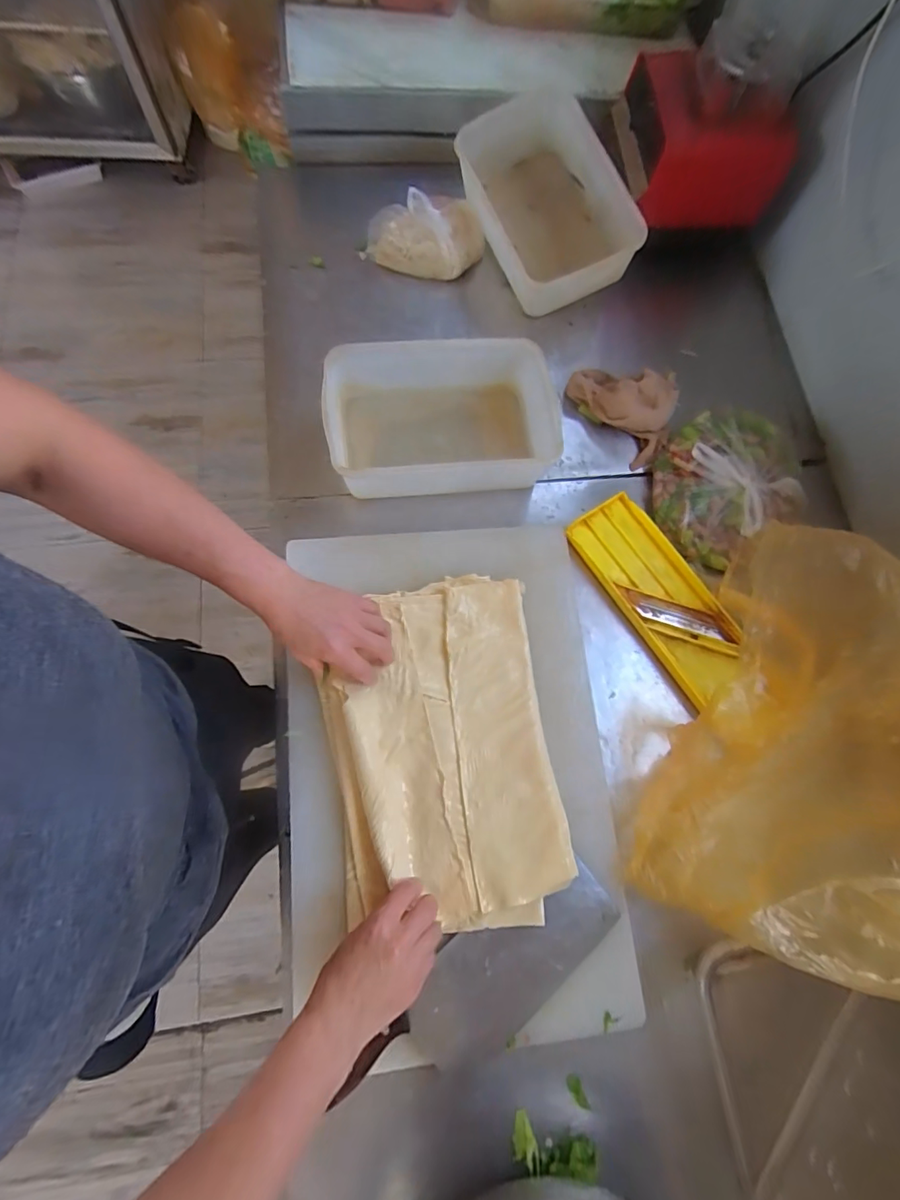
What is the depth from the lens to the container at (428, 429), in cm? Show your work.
Opposite edges: (321, 420), (561, 407)
Physical size across the view ≈ 30.3 cm
Apparent size = √((561 - 321)² + (420 - 407)²) = 240 px
Focal length ≈ 500 px
Depth = focal length · physical size / apparent size = 500 · 30.3 / 240 = 63.1 cm
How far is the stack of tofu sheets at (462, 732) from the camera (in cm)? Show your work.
Opposite edges: (417, 590), (467, 932)
Physical size across the view ≈ 36.9 cm
Apparent size = √((467 - 417)² + (932 - 590)²) = 346 px
Depth = focal length · physical size / apparent size = 500 · 36.9 / 346 = 53.3 cm
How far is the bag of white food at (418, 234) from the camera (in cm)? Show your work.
Opposite edges: (367, 235), (484, 236)
Physical size across the view ≈ 17.6 cm
Apparent size = √((484 - 367)² + (236 - 235)²) = 117 px
Depth = focal length · physical size / apparent size = 500 · 17.6 / 117 = 75.2 cm
